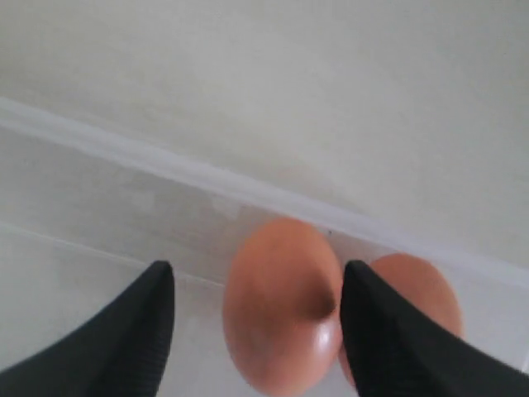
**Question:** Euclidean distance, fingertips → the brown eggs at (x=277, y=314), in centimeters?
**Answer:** I'd put it at 1.0cm.

